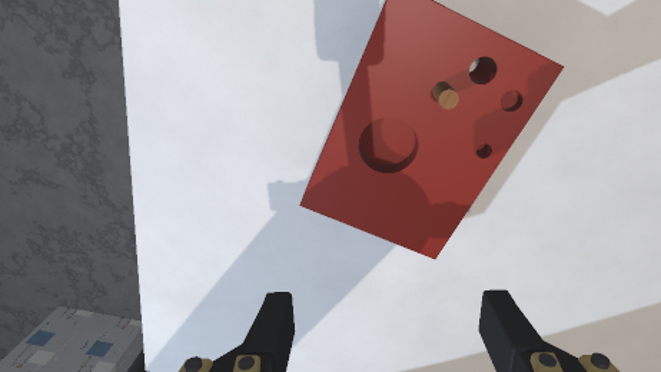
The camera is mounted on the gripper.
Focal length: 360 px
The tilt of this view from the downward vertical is 27 degrees.
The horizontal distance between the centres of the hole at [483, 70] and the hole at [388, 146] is 6 centimeters.
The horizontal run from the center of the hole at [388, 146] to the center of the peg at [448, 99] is 4 centimeters.
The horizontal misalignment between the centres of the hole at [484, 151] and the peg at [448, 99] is 4 centimeters.
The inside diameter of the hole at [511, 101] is 1 centimeter.
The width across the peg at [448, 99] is 1 centimeter.
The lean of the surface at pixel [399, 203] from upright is 90 degrees.
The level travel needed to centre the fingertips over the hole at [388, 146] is 4 centimeters.
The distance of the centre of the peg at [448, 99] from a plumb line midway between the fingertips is 7 centimeters.
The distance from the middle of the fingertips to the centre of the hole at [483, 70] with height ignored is 9 centimeters.
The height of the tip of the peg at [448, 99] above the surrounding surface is 2 centimeters.
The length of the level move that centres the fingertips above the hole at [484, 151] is 6 centimeters.
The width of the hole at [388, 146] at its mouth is 3 centimeters.
